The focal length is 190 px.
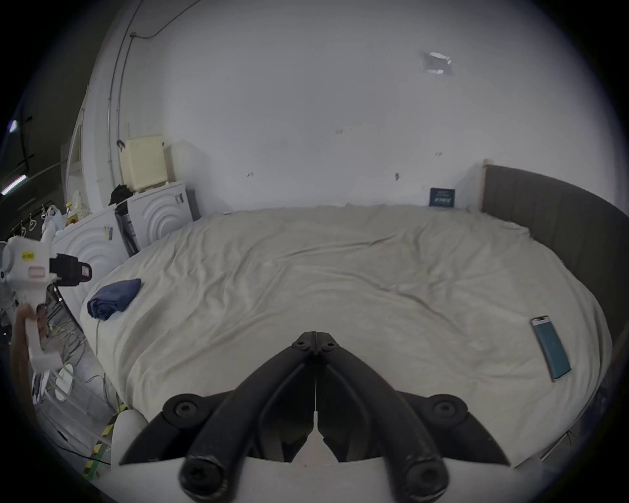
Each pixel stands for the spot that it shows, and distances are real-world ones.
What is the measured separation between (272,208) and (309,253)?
28.37 inches

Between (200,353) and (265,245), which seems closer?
(200,353)

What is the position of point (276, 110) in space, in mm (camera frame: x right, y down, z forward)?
(-242, -914, 962)

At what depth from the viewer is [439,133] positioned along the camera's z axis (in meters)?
0.800

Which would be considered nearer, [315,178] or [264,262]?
[264,262]

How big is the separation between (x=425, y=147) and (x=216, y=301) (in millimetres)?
1252

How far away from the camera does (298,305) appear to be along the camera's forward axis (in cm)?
36.8

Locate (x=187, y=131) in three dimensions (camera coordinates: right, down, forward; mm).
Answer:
(-1093, -1034, 1138)

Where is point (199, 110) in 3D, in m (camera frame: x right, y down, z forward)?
(-0.942, -1.153, 1.033)

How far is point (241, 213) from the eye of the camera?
3.827 feet

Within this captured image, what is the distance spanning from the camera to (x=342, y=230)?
670 millimetres

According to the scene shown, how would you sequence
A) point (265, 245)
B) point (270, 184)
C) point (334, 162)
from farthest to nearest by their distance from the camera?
point (270, 184) → point (334, 162) → point (265, 245)

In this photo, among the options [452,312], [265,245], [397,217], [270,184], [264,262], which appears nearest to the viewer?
[452,312]

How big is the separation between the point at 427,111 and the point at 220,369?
140.8 centimetres

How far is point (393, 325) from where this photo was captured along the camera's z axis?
29.6 cm

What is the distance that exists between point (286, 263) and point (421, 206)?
90.1cm

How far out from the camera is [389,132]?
891 mm

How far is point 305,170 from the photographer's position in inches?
43.90

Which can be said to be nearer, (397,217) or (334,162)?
(397,217)

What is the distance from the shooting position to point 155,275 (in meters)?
0.506

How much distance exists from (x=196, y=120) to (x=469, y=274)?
6.282 ft

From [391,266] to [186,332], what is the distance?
50.0 centimetres

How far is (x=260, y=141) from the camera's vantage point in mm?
1085
